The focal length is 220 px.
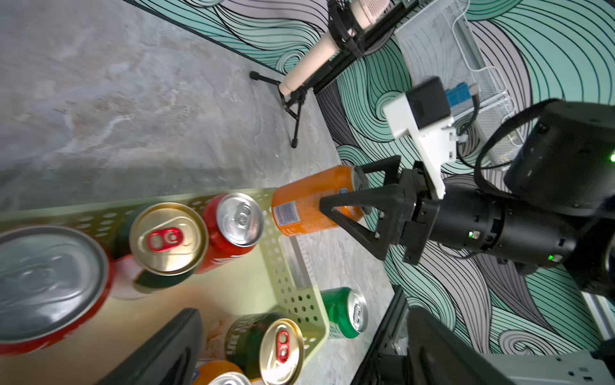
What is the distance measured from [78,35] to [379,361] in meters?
0.72

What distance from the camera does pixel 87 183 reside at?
23.0cm

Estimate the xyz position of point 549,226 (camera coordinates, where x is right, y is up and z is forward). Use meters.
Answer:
(0.206, -0.024, 0.180)

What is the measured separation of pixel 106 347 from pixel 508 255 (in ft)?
1.24

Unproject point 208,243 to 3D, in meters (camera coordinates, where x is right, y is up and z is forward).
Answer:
(-0.089, -0.041, 0.202)

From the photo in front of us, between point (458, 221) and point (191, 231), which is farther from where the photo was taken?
point (458, 221)

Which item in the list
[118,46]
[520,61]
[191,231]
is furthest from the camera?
[520,61]

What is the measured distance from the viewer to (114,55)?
0.977ft

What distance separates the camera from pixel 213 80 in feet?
1.38

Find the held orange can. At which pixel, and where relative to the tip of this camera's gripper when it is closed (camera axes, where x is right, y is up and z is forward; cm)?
[308, 200], offset (0.6, 4.6, 15.5)

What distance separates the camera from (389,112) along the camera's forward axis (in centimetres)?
18.9

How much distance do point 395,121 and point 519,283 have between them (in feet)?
2.22

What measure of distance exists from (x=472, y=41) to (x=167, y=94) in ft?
2.16

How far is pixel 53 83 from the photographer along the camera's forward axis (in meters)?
0.24

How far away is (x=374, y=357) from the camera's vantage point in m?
0.47

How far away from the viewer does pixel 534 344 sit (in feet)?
1.86

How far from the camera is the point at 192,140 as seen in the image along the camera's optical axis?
0.34 metres

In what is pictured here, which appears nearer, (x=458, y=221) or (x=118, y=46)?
(x=458, y=221)
